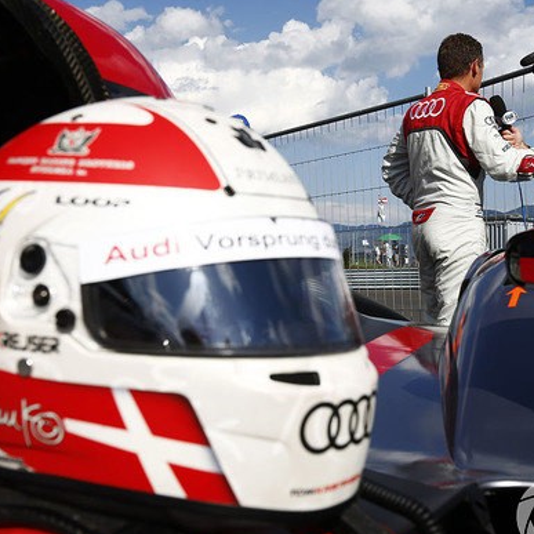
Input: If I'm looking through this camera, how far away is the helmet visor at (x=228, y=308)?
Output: 0.868m.
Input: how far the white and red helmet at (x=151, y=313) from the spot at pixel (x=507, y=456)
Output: 0.432m.
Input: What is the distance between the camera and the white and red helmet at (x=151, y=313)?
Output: 0.862m.
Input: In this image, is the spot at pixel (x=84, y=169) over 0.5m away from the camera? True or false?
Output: True.
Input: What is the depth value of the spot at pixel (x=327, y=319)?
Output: 0.912m.
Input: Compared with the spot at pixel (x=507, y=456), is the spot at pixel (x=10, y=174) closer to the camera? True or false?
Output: True.
